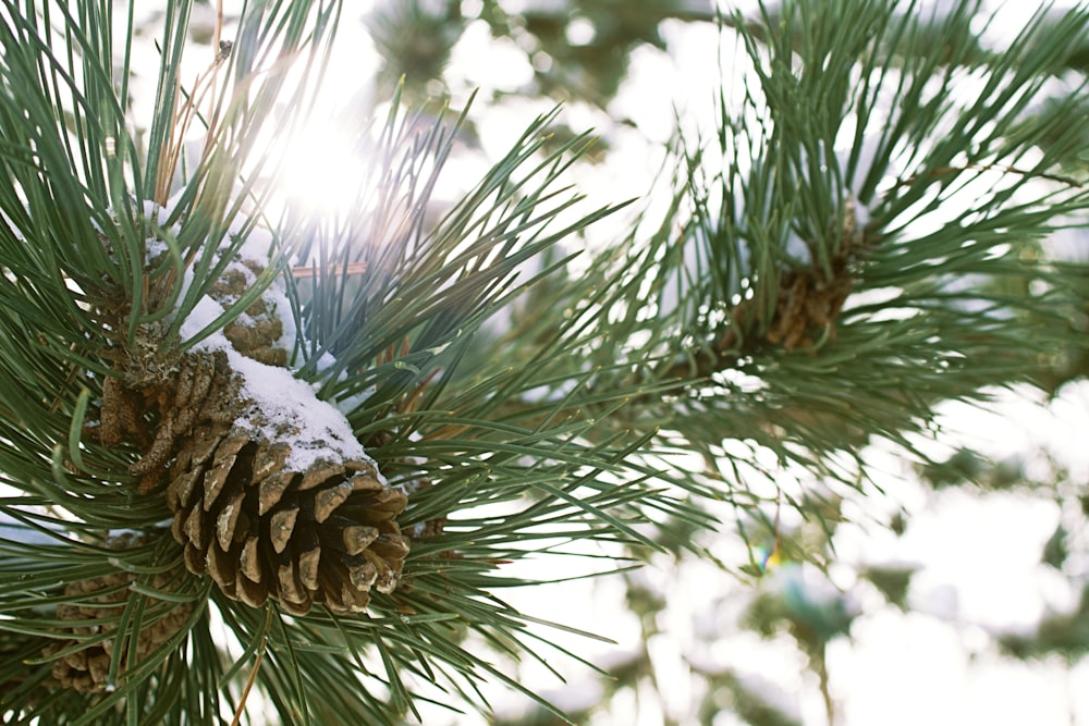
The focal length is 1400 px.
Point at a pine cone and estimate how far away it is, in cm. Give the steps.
Pixel: (258, 467)
Endpoints: (157, 330), (359, 611)
Size in the image = sqrt((359 - 157)**2 + (611 - 330)**2) = 346 px
Physical size ~ 7.8 cm
Depth = focal length * physical size / size in the image = 1400 * 7.8 / 346 = 31.6 cm
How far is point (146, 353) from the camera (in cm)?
31.5
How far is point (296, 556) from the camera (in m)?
0.313
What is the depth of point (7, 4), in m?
0.277
